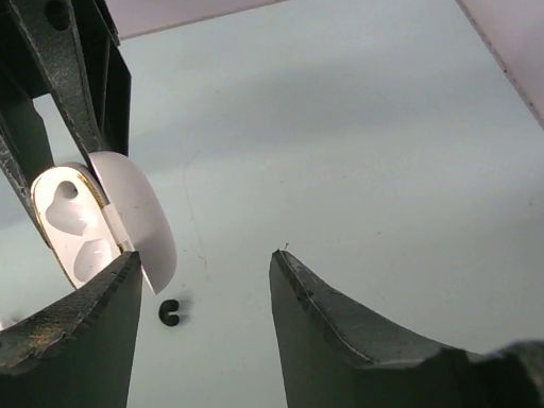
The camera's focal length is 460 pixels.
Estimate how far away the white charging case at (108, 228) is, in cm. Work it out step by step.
Real size ≈ 4.0 cm
Edge pixels: (55, 252), (160, 206)
Apparent size = sqrt((160 - 55)^2 + (252 - 206)^2) = 115 px
Distance = focal length * real size / apparent size = 460 * 4.0 / 115 = 16.0 cm
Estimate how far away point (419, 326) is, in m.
0.422
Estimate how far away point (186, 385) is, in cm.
42.9
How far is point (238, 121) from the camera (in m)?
0.571
